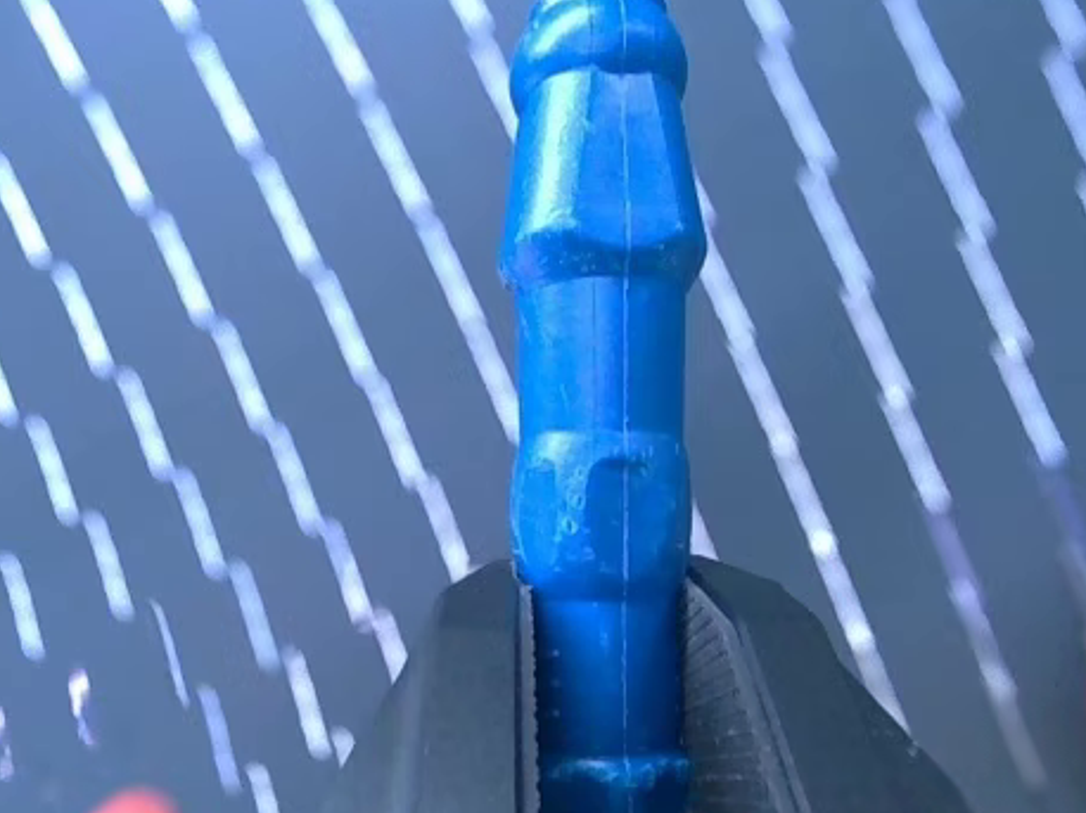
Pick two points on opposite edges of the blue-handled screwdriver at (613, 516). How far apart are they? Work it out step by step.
True size ≈ 1.8 cm
Opposite edges: (510, 513), (687, 519)
Apparent size = sqrt((687 - 510)^2 + (519 - 513)^2) = 177 px
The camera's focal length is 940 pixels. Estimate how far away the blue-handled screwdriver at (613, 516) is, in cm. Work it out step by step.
Distance from the camera = focal length * true size / apparent size = 940 * 1.8 / 177 = 9.6 cm
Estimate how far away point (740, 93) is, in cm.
15.1
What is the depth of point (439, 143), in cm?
15.6
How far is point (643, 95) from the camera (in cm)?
9.4
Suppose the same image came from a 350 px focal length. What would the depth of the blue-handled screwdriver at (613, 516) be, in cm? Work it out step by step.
Distance from the camera = focal length * true size / apparent size = 350 * 1.8 / 177 = 3.6 cm
